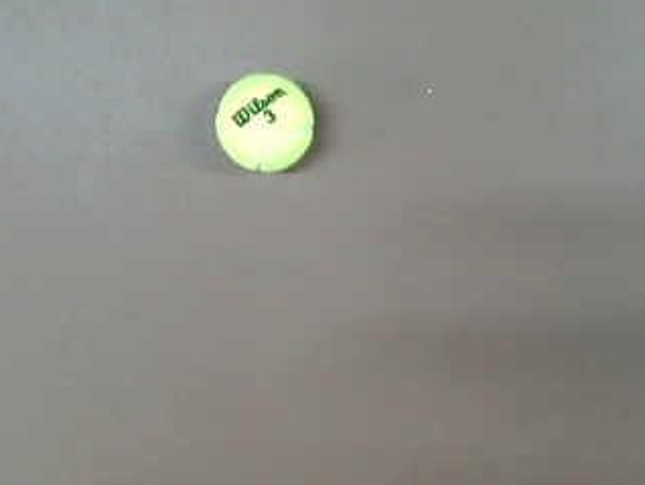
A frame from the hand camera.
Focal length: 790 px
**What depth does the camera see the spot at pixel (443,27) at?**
Roughly 0.589 metres

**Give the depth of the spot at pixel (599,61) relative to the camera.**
Roughly 0.589 metres

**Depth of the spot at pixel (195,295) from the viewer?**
Roughly 0.621 metres

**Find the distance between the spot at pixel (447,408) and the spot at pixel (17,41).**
Roughly 0.437 metres

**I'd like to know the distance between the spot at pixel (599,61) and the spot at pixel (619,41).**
Roughly 0.020 metres

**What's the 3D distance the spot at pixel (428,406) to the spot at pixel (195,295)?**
Roughly 0.207 metres

